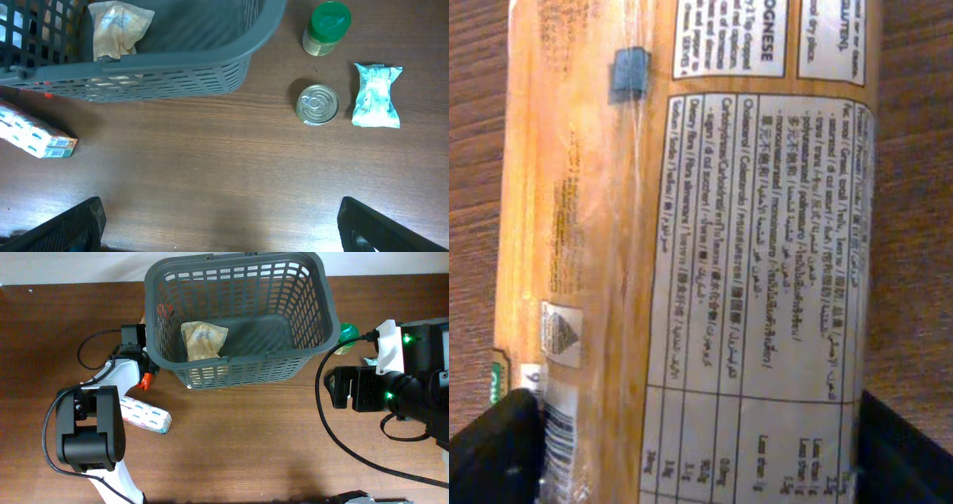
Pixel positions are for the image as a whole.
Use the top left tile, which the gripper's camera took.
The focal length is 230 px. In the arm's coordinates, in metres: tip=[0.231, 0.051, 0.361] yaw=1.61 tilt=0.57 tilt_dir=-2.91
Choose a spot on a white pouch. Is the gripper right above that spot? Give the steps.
White pouch: at (377, 95)
Going straight down, the gripper lands at: (245, 166)
Gap right in the image: about 0.243 m
Gap up in the image: about 0.134 m
Image right, in the arm's axes = (cos(yaw), sin(yaw)) = (cos(1.61), sin(1.61)) = (-0.039, 0.999)
Image up, in the arm's axes = (-sin(yaw), cos(yaw)) = (-0.999, -0.039)
Move = gap right * image right + gap up * image up = 0.243 * (-0.039, 0.999) + 0.134 * (-0.999, -0.039) = (-0.143, 0.238) m
Goal = tip + move = (0.231, 0.051) + (-0.143, 0.238) = (0.088, 0.289) m
Distance to move = sqrt((-0.143)^2 + 0.238^2) = 0.278 m
Lined up (within 0.02 m)? 0.278 >= 0.02, so no
